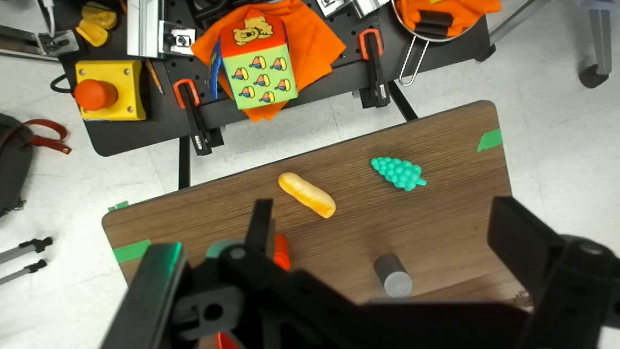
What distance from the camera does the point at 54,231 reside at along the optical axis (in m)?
1.316

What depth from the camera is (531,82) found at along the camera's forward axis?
125.7 centimetres

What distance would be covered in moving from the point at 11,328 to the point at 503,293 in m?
1.582

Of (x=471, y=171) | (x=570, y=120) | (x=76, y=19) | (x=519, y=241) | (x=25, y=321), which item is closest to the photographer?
(x=519, y=241)

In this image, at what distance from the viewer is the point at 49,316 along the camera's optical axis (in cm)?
139.1

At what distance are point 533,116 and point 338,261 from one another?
986 mm

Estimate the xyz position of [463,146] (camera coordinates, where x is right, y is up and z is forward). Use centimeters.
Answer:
(23.6, 4.3, 61.1)

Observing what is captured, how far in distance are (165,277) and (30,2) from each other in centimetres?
137.6

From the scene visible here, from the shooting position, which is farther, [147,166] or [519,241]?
[147,166]

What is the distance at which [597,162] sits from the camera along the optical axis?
1322 millimetres

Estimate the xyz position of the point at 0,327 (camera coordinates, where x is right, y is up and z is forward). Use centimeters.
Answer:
(-107.0, -52.9, 139.5)

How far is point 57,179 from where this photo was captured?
1272 millimetres

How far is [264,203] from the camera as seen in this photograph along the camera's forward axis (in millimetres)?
149

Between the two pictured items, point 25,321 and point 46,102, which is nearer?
point 46,102

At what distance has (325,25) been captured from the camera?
0.557 meters

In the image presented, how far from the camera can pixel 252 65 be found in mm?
520

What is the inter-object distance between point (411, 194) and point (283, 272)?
1.803 ft
